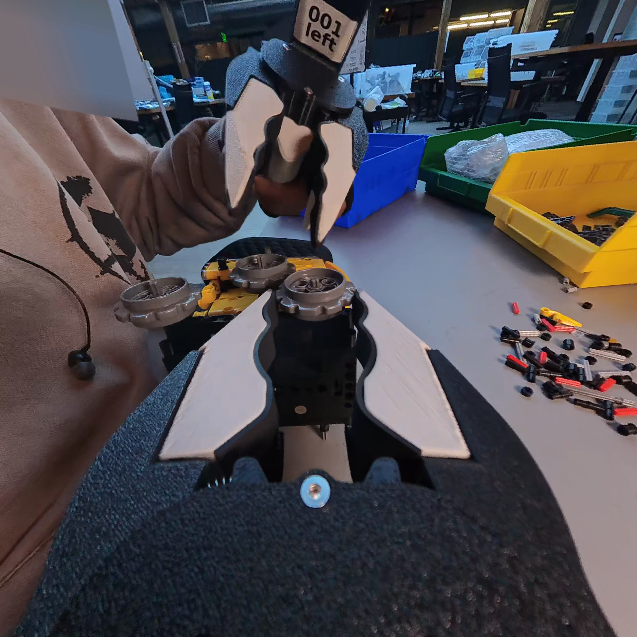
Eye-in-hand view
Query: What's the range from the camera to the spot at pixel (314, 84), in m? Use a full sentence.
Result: In this image, the depth of the spot at pixel (314, 84) is roughly 0.187 metres.
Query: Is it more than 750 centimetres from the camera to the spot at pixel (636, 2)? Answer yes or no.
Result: no
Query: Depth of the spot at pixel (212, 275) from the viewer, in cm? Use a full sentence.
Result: The distance between the lens and the spot at pixel (212, 275) is 16.8 centimetres.
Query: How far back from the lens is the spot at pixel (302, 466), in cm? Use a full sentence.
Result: Seen from the camera, the spot at pixel (302, 466) lies at a depth of 18.6 centimetres.
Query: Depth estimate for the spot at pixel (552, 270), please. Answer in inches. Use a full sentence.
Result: The range from the camera to the spot at pixel (552, 270) is 13.3 inches.
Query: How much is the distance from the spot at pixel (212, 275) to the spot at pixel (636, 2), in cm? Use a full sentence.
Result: The spot at pixel (636, 2) lies at a distance from the spot at pixel (212, 275) of about 710.2 centimetres.
